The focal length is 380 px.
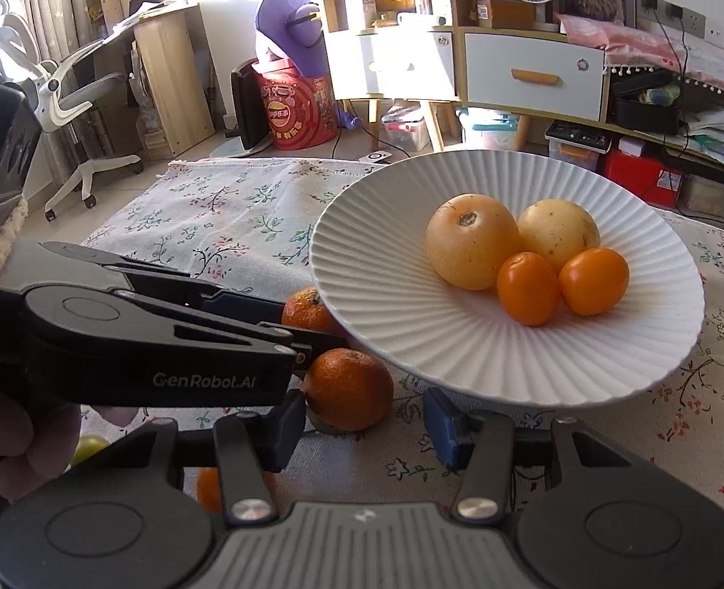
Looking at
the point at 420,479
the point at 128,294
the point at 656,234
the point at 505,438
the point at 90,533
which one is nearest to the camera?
the point at 90,533

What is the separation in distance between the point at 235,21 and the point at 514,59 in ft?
3.875

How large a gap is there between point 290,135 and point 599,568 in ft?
4.565

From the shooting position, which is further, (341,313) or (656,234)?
(656,234)

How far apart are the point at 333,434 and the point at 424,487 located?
4.7 centimetres

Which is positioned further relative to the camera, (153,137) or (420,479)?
(153,137)

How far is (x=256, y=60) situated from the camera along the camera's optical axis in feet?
3.865

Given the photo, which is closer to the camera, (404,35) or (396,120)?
(404,35)

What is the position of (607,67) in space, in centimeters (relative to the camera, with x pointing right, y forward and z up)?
(58.9, 66.7, 55.5)

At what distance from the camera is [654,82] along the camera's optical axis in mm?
609

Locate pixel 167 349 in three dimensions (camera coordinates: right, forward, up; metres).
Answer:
(-0.047, 0.085, -0.013)

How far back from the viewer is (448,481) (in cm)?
13.5

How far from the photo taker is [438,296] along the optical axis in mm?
195

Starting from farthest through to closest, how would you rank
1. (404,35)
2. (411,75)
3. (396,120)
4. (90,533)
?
(396,120) → (411,75) → (404,35) → (90,533)

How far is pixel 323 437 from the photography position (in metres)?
0.161

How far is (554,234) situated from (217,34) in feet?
5.826

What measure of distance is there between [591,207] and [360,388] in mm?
191

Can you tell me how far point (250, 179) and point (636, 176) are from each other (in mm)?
976

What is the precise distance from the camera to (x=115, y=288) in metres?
0.111

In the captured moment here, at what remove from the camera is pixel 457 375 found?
12.7 cm

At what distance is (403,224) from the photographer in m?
0.229

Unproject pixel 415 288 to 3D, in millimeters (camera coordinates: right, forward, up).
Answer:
(27, 193, 3)

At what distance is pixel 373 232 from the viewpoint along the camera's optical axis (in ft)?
0.709
